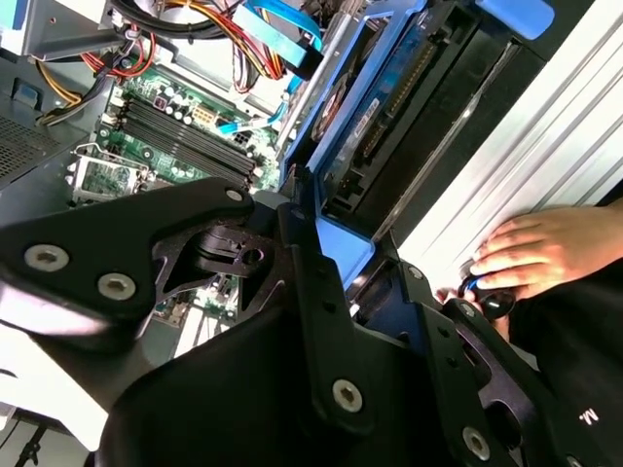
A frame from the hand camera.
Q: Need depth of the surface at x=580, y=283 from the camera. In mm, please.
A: 488 mm.
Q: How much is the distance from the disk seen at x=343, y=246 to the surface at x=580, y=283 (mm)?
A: 490 mm.
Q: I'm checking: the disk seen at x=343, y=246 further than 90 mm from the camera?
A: Yes.
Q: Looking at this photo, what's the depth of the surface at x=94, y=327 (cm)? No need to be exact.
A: 6 cm.
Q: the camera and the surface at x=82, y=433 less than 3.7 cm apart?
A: No.
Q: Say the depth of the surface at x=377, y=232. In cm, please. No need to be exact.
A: 14 cm.
